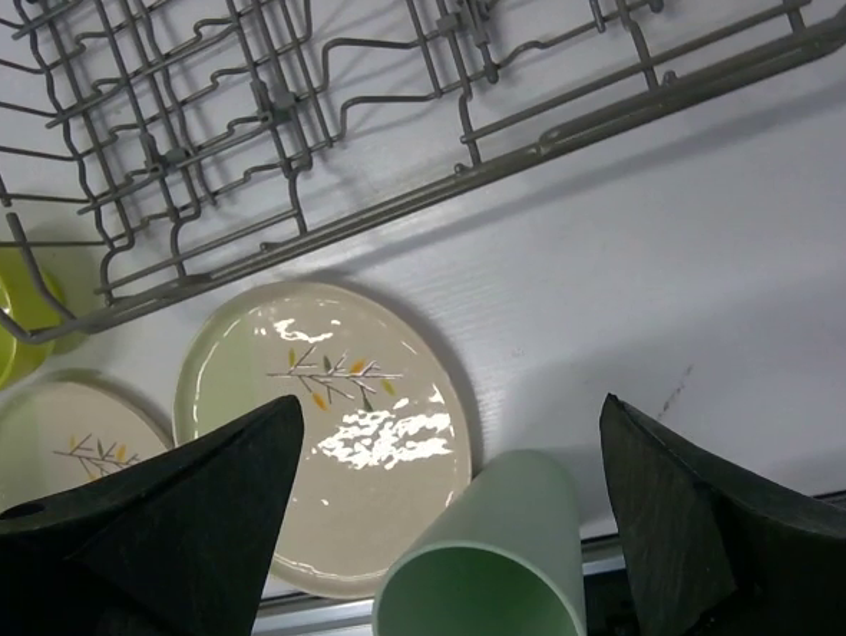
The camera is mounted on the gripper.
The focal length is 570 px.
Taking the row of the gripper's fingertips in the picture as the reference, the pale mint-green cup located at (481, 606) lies below it.
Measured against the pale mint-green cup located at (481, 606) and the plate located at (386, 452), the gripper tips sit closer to the pale mint-green cup.
